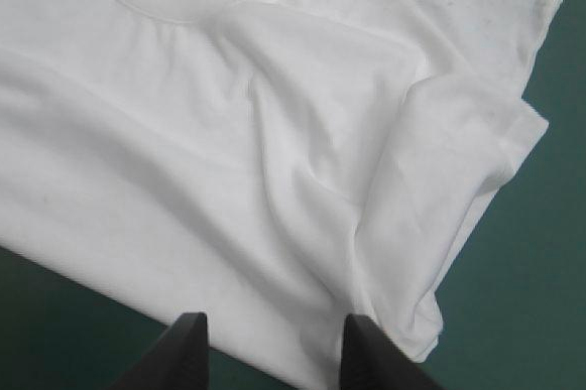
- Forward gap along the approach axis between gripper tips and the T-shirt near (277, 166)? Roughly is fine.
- That'd be 21 cm.
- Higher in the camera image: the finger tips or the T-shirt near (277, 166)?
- The T-shirt near (277, 166) is higher in the camera image.
